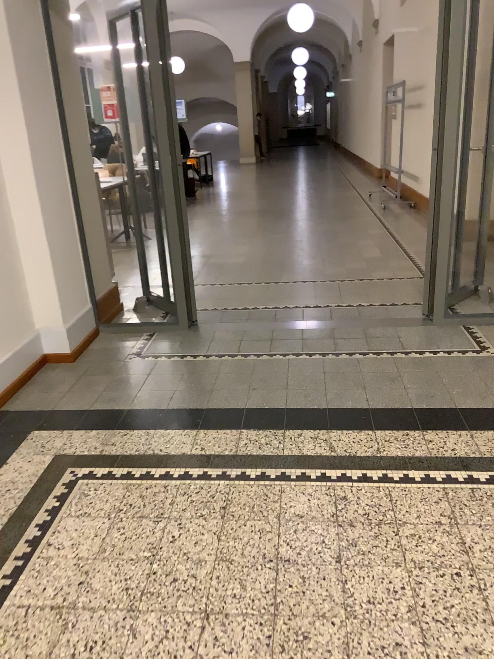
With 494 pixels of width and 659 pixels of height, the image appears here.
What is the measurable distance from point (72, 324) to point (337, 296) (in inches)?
79.2

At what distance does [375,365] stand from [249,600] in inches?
68.5

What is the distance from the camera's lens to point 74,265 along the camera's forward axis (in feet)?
11.6

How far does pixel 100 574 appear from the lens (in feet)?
5.71

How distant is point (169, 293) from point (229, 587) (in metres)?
2.64

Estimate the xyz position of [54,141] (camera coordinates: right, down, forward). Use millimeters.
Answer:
(-1147, -1079, 3271)

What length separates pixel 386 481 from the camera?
210 centimetres

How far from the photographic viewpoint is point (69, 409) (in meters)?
2.81

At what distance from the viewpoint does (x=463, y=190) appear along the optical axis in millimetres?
3730

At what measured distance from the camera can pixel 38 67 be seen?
3148mm

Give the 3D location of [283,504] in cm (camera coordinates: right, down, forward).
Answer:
(14, 67, 202)

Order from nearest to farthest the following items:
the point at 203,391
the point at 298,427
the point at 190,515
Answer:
1. the point at 190,515
2. the point at 298,427
3. the point at 203,391

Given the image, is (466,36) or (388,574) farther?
(466,36)

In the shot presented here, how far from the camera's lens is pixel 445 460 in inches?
86.5

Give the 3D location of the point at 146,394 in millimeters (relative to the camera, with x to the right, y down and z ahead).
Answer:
(-529, 382, 2918)

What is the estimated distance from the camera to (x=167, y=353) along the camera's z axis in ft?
11.2

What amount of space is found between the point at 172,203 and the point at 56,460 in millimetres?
1898

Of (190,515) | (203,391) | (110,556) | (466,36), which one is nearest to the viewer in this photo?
(110,556)

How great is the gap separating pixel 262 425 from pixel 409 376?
2.99ft

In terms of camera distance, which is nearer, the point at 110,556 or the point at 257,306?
the point at 110,556

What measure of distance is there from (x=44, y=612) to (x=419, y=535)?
3.94ft

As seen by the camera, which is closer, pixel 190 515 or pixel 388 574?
pixel 388 574

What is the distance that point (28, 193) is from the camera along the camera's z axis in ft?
10.2
